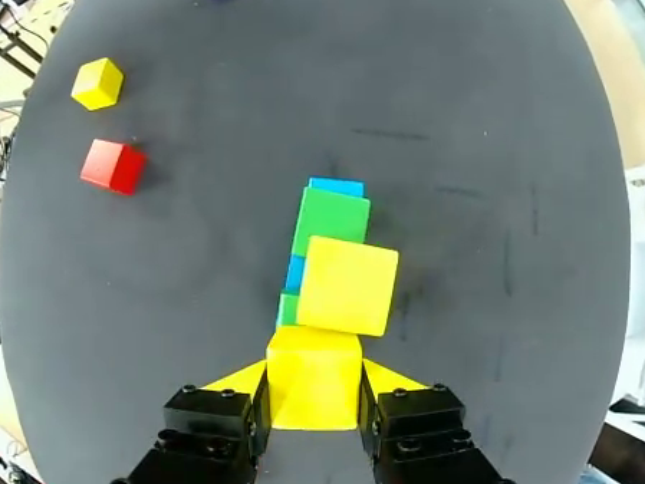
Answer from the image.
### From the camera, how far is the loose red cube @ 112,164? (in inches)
~5.9 in

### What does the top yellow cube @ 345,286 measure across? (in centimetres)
~3.0 cm

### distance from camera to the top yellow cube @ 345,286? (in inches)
~3.8 in

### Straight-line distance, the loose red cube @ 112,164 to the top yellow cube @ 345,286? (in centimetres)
~16.3 cm

